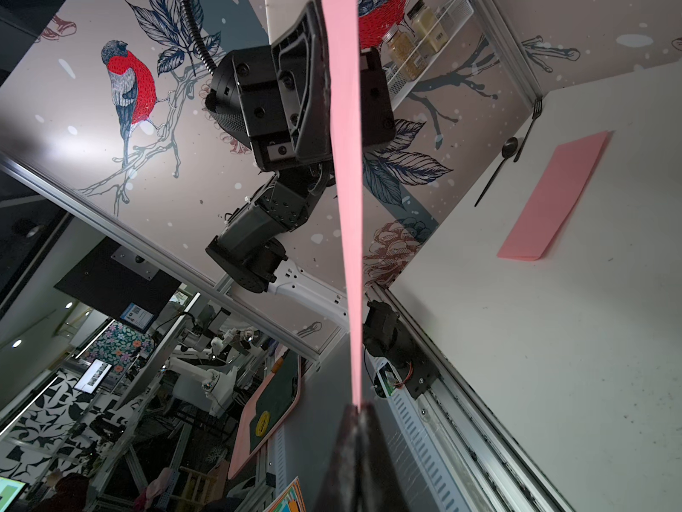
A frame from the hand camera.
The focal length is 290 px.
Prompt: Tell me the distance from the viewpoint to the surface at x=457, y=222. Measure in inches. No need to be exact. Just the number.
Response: 30

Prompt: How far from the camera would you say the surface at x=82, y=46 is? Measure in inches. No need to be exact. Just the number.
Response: 25

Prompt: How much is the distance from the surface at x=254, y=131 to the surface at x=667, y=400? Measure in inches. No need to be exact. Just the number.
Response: 19

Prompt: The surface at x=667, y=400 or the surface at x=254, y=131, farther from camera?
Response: surface at x=667, y=400

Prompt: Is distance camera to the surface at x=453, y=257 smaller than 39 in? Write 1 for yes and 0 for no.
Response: 1

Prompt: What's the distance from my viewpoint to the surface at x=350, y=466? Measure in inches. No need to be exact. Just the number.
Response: 3

